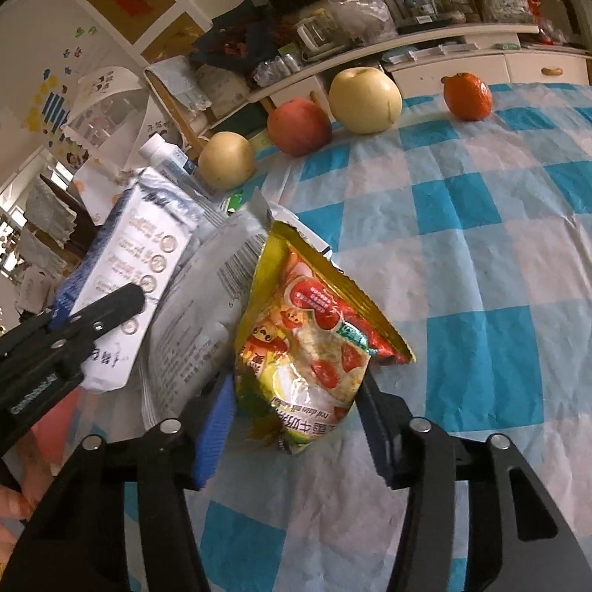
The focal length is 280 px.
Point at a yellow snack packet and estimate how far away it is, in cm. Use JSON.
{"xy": [308, 331], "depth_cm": 10.5}
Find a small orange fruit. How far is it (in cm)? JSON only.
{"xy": [468, 97], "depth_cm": 17.4}
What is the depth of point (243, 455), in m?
0.14
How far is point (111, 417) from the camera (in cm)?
22.5
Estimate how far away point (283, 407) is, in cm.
10.0
